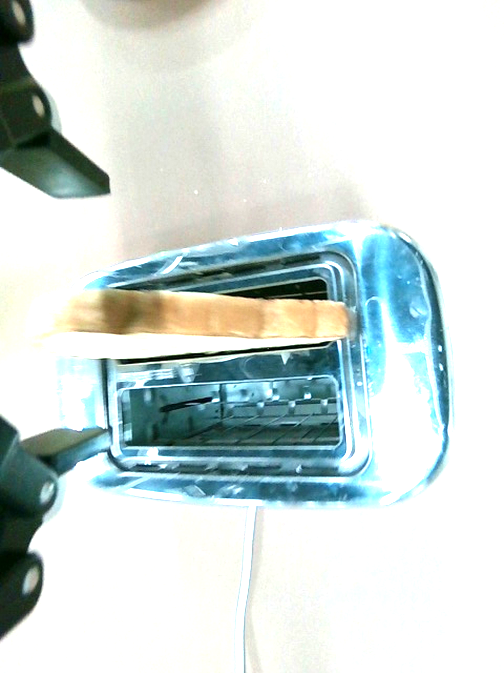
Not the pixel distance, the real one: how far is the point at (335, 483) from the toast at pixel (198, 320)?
0.109 metres.
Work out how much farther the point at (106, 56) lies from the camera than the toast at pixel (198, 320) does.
0.334 metres.
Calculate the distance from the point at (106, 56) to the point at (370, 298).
0.519 metres.
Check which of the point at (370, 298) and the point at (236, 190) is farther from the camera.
The point at (236, 190).
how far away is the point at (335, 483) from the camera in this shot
0.207 metres.
